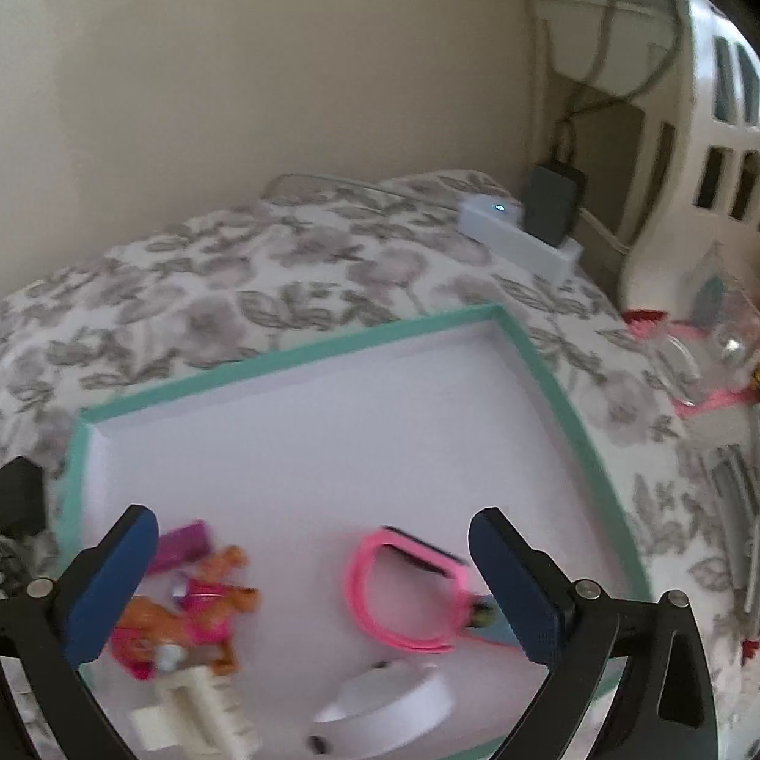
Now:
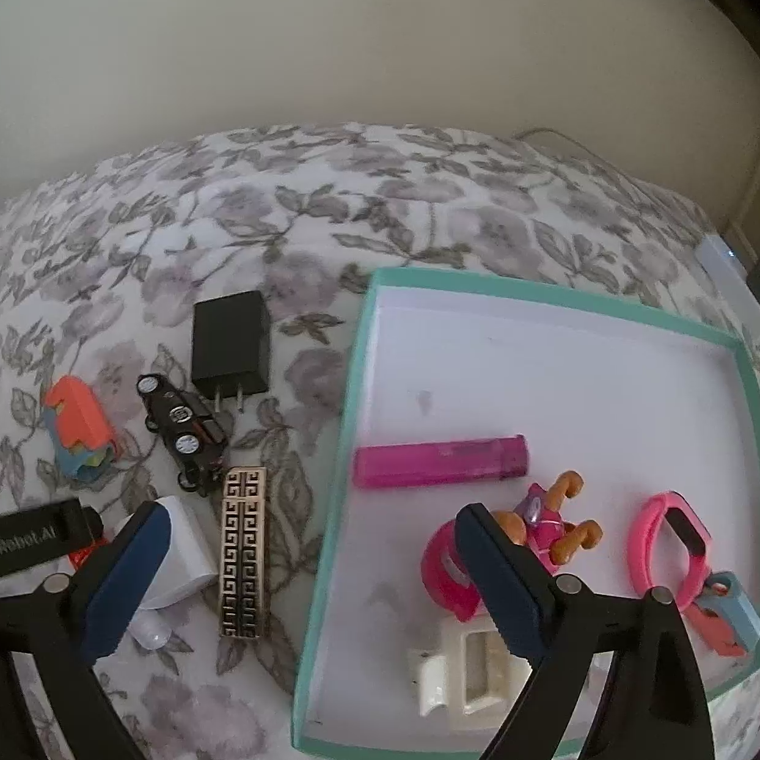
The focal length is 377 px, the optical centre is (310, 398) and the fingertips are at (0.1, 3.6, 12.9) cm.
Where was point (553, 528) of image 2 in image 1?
[201, 600]
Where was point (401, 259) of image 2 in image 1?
[115, 391]
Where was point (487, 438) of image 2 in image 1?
[173, 530]
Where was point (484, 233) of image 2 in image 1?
[191, 329]
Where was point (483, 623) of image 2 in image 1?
[169, 680]
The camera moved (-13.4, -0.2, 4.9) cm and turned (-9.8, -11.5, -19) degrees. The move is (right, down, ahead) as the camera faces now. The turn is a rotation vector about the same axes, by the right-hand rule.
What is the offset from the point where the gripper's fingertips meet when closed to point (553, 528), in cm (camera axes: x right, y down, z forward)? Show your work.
In image 1: (201, 600)
Lens distortion: too large to triangulate
Depth by eye ≈ 12.2 cm
Right of the camera ≈ 9.8 cm
Down from the camera ≈ 5.2 cm
Offset = (right, down, depth) − fingertips = (9.8, 5.2, 12.2) − (0.1, 3.6, 12.9) = (9.7, 1.6, -0.7) cm
Is that point where the fingertips would close? no
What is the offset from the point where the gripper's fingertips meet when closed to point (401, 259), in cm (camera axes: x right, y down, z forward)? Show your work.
In image 1: (115, 391)
Lens distortion: too large to triangulate
Depth by eye ≈ 22.3 cm
Right of the camera ≈ 5.8 cm
Down from the camera ≈ -8.8 cm
Offset = (right, down, depth) − fingertips = (5.8, -8.8, 22.3) − (0.1, 3.6, 12.9) = (5.7, -12.4, 9.4) cm
Is that point where the fingertips would close? no
